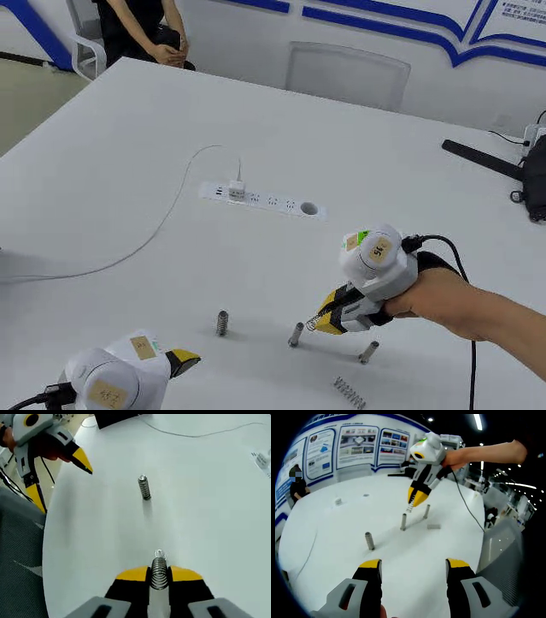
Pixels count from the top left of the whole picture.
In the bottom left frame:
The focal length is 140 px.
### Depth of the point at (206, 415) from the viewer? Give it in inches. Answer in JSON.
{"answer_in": 14.2}

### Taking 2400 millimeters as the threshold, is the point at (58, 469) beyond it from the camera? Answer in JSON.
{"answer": false}

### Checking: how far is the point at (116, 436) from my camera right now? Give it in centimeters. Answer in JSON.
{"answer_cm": 37.9}

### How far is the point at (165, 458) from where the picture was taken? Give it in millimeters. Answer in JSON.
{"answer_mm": 292}

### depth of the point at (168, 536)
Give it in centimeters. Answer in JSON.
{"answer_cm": 21.8}

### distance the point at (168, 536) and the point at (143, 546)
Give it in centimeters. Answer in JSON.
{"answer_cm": 4.5}

